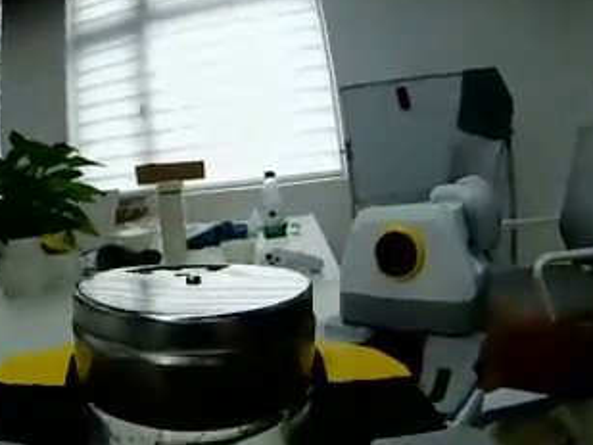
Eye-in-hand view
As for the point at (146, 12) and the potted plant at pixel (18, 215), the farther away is the point at (146, 12).
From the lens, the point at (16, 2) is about 2.17m away.
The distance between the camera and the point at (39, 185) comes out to 0.70m.
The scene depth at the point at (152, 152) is 2.34m.
